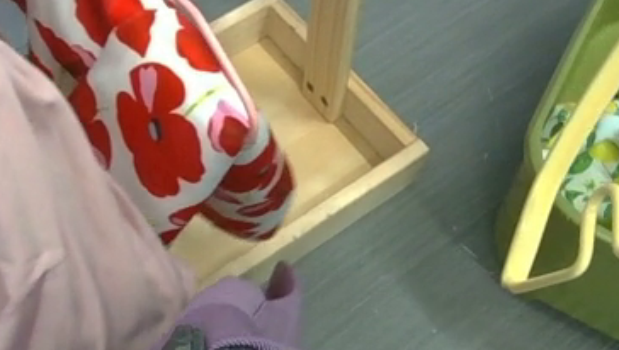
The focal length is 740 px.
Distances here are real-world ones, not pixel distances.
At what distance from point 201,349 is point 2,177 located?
5.51 inches

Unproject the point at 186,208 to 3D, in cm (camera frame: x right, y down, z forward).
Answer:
(-6.1, 1.6, 35.5)

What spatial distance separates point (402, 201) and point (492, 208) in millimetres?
84

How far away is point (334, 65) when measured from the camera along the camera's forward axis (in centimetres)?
67.5

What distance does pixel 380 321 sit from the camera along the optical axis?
645 millimetres

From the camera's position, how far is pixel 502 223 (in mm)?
651

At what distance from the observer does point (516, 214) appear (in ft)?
1.990

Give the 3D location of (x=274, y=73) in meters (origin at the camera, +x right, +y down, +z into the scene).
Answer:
(-0.038, -0.103, 0.766)

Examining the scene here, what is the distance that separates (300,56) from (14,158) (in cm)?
53.0

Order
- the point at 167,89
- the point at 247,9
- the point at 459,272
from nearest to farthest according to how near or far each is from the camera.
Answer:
the point at 167,89, the point at 459,272, the point at 247,9

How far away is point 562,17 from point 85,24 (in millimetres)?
620

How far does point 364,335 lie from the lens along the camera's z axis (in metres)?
0.638

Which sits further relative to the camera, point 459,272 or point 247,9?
point 247,9

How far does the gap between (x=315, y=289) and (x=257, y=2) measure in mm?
297

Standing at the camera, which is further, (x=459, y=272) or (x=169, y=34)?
(x=459, y=272)

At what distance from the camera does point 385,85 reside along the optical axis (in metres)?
0.776

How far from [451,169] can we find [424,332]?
0.170m

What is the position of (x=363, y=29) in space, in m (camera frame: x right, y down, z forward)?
(0.054, -0.155, 0.813)

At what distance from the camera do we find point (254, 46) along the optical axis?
780 mm

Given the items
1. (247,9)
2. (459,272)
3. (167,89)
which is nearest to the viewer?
(167,89)

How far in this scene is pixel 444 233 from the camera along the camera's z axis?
27.37 inches

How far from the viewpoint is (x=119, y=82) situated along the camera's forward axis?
1.152ft
